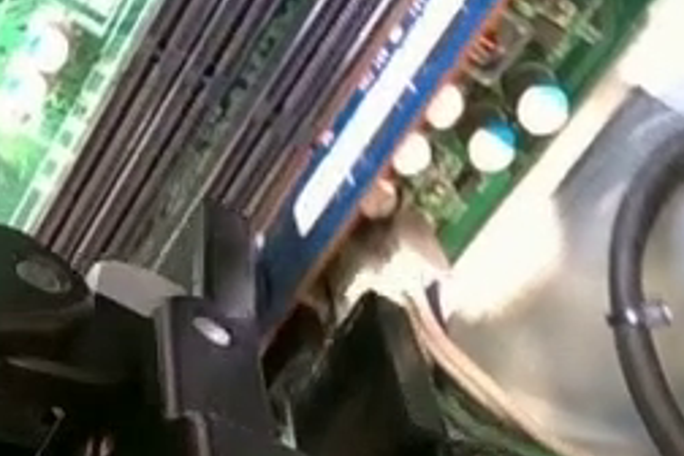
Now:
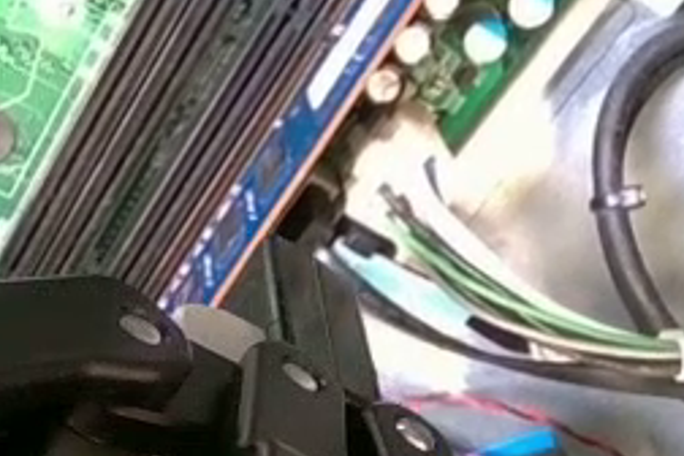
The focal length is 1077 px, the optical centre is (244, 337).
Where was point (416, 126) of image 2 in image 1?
[416, 243]
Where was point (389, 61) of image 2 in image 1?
[388, 175]
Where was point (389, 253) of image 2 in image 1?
hidden
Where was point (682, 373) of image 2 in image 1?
out of view
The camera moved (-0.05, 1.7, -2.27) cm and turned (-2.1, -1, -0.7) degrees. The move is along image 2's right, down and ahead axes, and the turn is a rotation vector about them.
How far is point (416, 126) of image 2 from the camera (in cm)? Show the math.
Match in image 1: (416, 243)
Lens distortion: small
Corrected for the turn = (416, 243) rotated by (2.1, 1, 0.7) degrees = (437, 205)
Parallax in y = 205 - 126 = 79 px
Pixels from centre = 205 - 337 = -132 px
Depth = (focal length · move down - pixels from centre · move ahead) / parallax = (1077 · 1.7 - (-132) · (-2.27)) / 79 = (1830.9 - 299.64) / 79 = 1531.26 / 79 = 19.4 cm
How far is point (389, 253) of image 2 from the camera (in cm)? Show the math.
Match in image 1: hidden, so can't triangulate
Depth ≈ 20.8 cm
